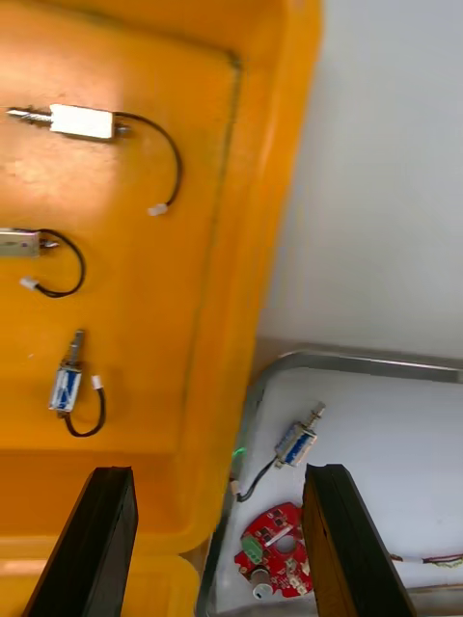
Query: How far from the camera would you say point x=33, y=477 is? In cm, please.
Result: About 24.2 cm
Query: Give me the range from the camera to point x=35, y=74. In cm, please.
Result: About 20.0 cm
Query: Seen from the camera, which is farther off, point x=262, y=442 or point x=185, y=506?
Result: Point x=262, y=442
